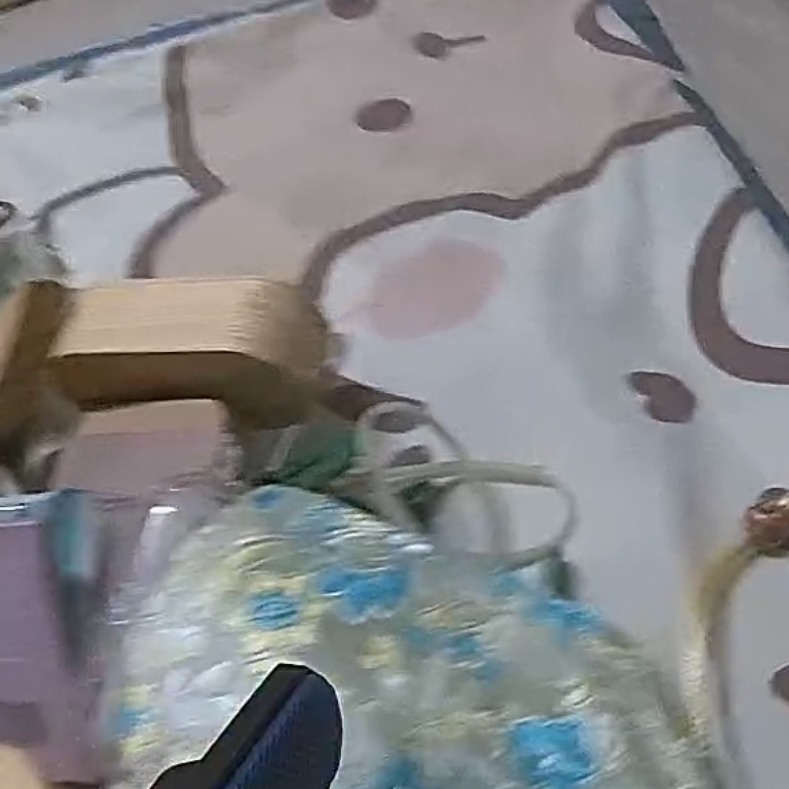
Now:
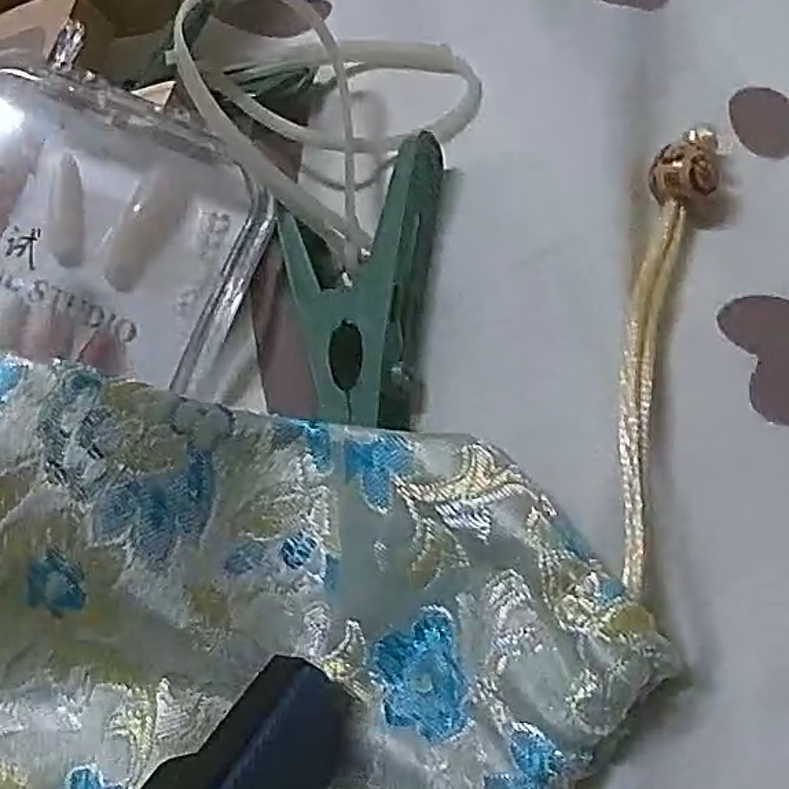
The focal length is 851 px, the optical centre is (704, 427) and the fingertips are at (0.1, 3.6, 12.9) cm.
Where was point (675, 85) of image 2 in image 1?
[714, 483]
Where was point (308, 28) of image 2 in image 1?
[420, 435]
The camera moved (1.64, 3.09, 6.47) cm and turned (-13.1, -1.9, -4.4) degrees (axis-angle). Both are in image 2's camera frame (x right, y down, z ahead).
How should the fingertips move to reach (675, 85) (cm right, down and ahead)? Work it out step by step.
Match in image 1: (714, 483)
Lens distortion: too large to triangulate
Depth by eye ≈ 14.9 cm
Right of the camera ≈ -0.5 cm
Down from the camera ≈ -6.3 cm
Offset = (right, down, depth) - fingertips = (-0.5, -6.3, 14.9) - (0.1, 3.6, 12.9) = (-0.6, -9.9, 2.0) cm
Would closing now pinch that exact spot? no
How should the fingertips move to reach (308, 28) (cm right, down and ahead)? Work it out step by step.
Match in image 1: (420, 435)
Lens distortion: too large to triangulate
Depth by eye ≈ 15.0 cm
Right of the camera ≈ -8.3 cm
Down from the camera ≈ -8.4 cm
Offset = (right, down, depth) - fingertips = (-8.3, -8.4, 15.0) - (0.1, 3.6, 12.9) = (-8.4, -12.0, 2.1) cm
Would closing now pinch that exact spot? no
